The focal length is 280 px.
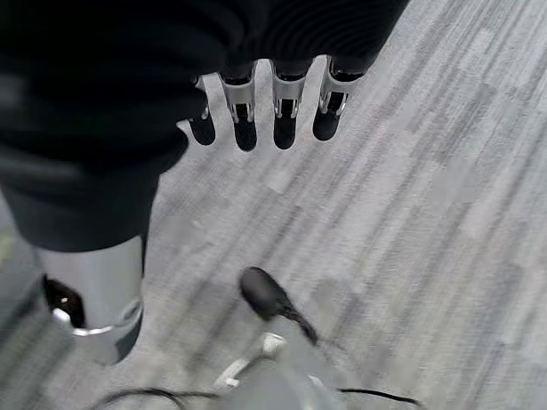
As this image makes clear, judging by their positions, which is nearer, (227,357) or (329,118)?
(329,118)

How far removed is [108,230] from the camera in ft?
0.203

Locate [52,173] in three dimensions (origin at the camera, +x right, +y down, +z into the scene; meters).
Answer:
(-0.039, -0.005, 0.048)

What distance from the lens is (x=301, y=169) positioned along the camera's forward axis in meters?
0.564

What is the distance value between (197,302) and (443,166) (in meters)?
0.534

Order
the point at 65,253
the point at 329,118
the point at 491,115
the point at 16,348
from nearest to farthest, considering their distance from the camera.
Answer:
the point at 65,253 < the point at 329,118 < the point at 16,348 < the point at 491,115

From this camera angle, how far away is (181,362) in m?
0.470

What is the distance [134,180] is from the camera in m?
0.061

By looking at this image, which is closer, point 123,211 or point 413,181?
point 123,211

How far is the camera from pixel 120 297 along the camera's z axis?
8.1 cm

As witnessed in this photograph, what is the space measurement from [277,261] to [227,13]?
47.8 centimetres

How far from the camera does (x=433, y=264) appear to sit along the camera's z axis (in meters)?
0.525

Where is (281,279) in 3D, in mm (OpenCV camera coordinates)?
(14, 136, 510)

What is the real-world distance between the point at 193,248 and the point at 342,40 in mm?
486

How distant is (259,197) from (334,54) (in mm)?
461

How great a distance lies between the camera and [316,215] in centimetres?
54.1

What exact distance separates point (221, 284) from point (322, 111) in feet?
1.361

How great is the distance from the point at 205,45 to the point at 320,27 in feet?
0.105

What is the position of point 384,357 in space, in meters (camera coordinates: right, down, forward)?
(0.191, 0.263, 0.486)

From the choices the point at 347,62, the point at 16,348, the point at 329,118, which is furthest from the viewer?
the point at 16,348

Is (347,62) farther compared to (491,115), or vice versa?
(491,115)

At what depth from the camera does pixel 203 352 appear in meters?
0.474

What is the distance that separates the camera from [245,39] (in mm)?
74
